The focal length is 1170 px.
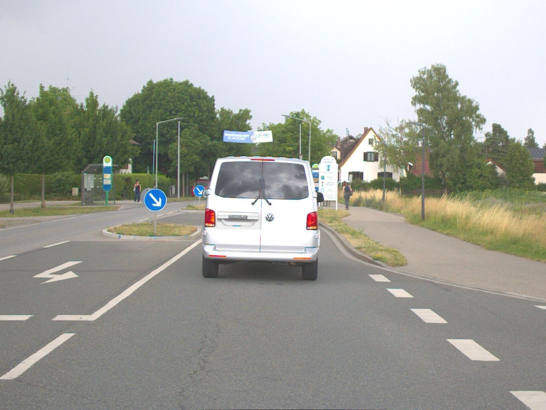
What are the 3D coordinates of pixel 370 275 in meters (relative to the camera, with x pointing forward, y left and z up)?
(20.35, -1.70, -1.22)

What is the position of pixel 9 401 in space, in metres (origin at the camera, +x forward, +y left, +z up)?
(8.10, 1.82, -1.35)

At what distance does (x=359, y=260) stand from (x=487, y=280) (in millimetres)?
5037

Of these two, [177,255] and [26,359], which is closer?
[26,359]

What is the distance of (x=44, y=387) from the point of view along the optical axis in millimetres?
8664

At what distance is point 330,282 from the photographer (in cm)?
1864

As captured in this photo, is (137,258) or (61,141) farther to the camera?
(61,141)

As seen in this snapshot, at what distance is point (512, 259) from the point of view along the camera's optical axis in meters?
25.4

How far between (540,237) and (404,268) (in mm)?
8276

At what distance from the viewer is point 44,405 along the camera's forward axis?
795 cm

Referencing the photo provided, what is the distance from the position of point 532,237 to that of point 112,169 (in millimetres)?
50038

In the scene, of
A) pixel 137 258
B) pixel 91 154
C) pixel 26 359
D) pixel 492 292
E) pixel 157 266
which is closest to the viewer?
pixel 26 359

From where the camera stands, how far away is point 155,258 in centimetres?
2281

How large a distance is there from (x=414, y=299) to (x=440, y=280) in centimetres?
382

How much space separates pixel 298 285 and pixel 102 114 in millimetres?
59261

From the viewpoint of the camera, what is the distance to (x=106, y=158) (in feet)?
248

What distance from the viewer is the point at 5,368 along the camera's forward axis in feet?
31.5

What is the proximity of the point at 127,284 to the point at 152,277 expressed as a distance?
3.49 feet

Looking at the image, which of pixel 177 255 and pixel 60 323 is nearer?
pixel 60 323

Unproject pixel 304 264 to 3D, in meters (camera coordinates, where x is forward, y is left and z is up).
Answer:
(18.13, -0.48, -0.91)

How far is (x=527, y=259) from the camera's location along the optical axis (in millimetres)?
25588

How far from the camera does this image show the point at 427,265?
23.0 m

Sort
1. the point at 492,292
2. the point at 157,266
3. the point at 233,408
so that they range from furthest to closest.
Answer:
the point at 157,266, the point at 492,292, the point at 233,408
